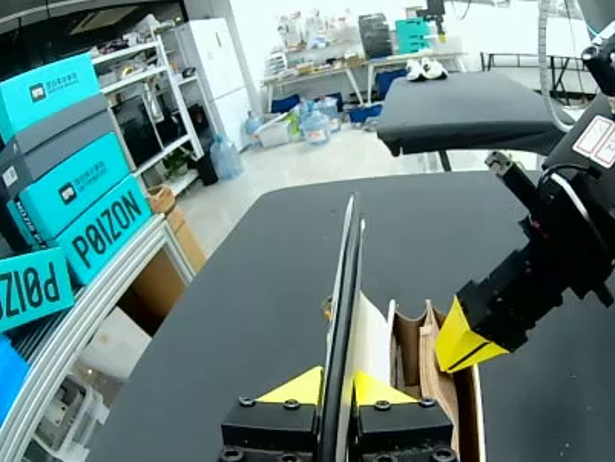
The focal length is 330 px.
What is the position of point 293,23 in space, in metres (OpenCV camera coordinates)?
(-0.289, -3.287, 4.399)

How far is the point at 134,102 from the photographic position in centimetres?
305.8

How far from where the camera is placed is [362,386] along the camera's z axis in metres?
0.10

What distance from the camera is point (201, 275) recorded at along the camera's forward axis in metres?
0.58

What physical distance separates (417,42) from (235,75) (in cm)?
263.4

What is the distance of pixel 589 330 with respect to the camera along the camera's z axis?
0.25m

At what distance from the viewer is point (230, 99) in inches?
166.06

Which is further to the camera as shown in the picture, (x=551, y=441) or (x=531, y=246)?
(x=551, y=441)

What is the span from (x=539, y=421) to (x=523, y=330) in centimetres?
15.4

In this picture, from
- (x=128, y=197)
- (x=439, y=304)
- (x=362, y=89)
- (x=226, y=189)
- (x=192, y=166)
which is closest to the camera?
(x=439, y=304)

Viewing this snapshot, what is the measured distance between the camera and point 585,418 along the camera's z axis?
0.18 m

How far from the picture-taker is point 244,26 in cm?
423.1

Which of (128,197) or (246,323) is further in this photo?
(128,197)

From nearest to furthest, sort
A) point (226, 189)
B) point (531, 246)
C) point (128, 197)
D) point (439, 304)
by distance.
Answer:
point (531, 246), point (439, 304), point (128, 197), point (226, 189)

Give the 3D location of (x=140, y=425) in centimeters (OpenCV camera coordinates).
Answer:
(-22.4, 24.3, 32.4)

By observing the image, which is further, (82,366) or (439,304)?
(82,366)

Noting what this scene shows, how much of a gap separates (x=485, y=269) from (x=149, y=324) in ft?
4.06

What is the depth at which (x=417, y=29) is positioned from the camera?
3.71 m

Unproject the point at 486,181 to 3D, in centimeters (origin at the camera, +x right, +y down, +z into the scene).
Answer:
(35.9, -10.6, 58.1)

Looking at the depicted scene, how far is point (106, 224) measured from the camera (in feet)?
2.66

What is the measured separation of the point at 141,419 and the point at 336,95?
4.80 m

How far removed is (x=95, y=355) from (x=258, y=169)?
302.9 cm

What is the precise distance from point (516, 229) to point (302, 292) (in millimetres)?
350
